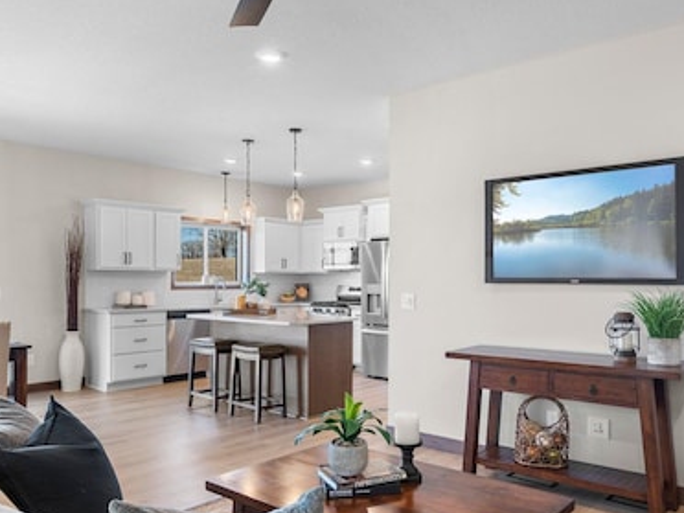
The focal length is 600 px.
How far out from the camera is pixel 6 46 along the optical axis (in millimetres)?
3805

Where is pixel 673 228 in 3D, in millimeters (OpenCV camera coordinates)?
(1813, -150, 3166)

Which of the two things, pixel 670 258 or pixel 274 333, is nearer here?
pixel 670 258

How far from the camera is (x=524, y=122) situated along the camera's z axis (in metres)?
3.87

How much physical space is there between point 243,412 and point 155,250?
106 inches

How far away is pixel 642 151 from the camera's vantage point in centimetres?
334

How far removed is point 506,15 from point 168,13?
5.84 feet

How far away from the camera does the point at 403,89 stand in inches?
175

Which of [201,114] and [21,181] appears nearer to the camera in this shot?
[201,114]

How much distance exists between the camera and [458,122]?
4.20 metres

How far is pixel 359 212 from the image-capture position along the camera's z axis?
8.05 meters

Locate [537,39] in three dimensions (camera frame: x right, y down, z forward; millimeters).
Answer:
(1143, -1252, 3493)

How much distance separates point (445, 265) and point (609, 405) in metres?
1.51

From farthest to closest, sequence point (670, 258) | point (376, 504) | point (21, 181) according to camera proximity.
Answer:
point (21, 181), point (670, 258), point (376, 504)

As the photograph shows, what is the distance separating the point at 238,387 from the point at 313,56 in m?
3.20

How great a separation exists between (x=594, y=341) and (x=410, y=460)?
1743 mm

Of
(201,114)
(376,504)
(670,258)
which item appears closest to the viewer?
(376,504)

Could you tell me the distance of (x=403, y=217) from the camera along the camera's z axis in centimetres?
448

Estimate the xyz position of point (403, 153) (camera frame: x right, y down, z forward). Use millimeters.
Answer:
(470, -760, 4504)

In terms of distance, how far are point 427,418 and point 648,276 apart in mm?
1821

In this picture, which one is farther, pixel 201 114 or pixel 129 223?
pixel 129 223

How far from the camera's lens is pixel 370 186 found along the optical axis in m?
8.47

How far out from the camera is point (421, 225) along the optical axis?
4385mm
